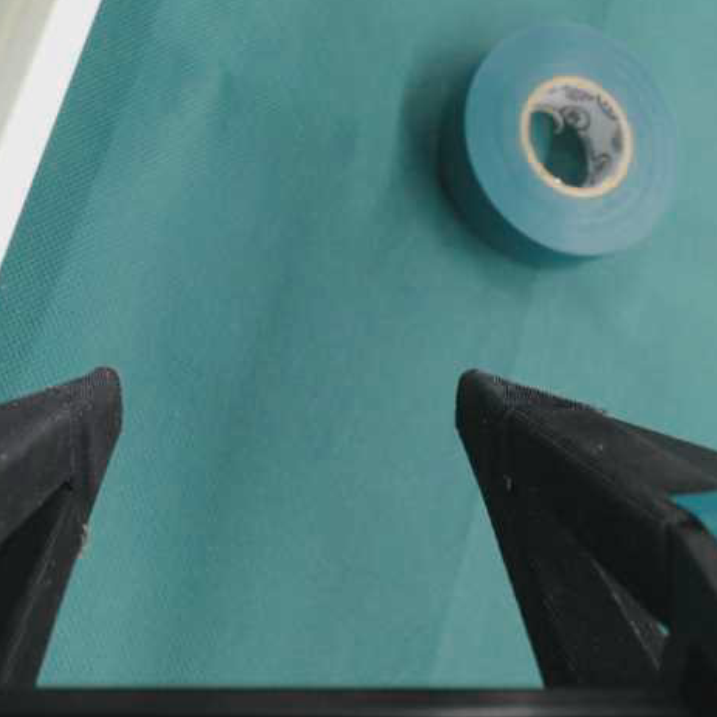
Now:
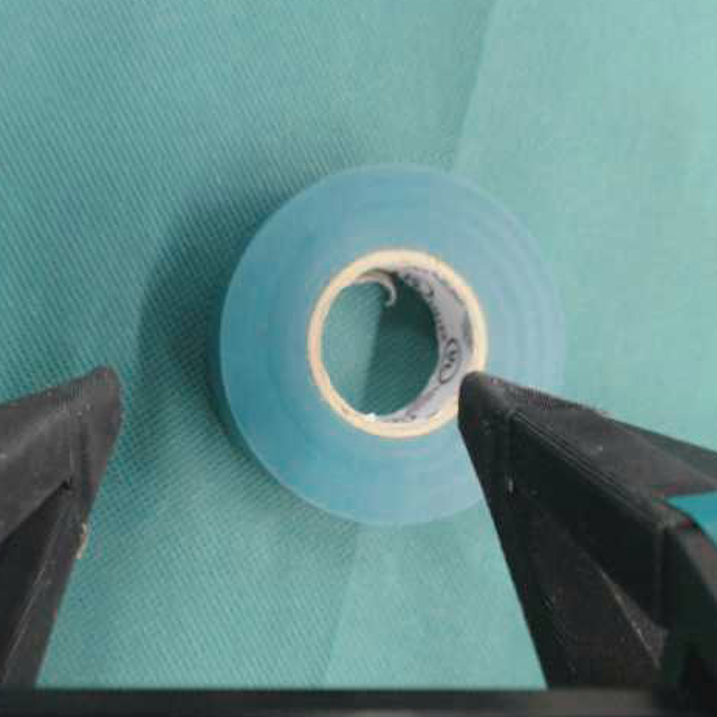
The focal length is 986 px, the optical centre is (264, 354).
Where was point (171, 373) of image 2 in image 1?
[414, 161]
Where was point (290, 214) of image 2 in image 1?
[507, 46]
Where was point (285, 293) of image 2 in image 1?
[504, 94]
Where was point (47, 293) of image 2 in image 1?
[337, 98]
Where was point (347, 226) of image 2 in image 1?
[542, 58]
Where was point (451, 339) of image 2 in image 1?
[601, 153]
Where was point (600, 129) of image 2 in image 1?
[686, 45]
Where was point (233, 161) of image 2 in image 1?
[454, 33]
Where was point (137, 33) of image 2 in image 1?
out of view
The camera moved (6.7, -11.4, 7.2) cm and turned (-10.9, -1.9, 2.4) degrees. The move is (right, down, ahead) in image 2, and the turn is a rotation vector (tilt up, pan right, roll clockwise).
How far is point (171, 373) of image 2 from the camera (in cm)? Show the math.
In image 1: (414, 161)
Lens distortion: small
Without the rotation = (414, 161) rotated by (10.9, 1.9, -2.4) degrees = (445, -53)
Parallax in y = -53 − 373 = -426 px
Pixels from centre = -53 − 354 = -407 px
Depth = (focal length × move down − pixels from centre × move ahead) ÷ parallax = (986 × (-11.4) − (-407) × 7.2) ÷ (-426) = (-11240.4 − (-2930.4)) ÷ (-426) = -8310 ÷ (-426) = 19.5 cm
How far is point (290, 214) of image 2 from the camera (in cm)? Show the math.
In image 1: (507, 46)
Lens distortion: small
Without the rotation = (507, 46) rotated by (10.9, 1.9, -2.4) degrees = (546, -192)
Parallax in y = -192 − 214 = -406 px
Pixels from centre = -192 − 354 = -546 px
Depth = (focal length × move down − pixels from centre × move ahead) ÷ parallax = (986 × (-11.4) − (-546) × 7.2) ÷ (-406) = (-11240.4 − (-3931.2)) ÷ (-406) = -7309.2 ÷ (-406) = 18.0 cm
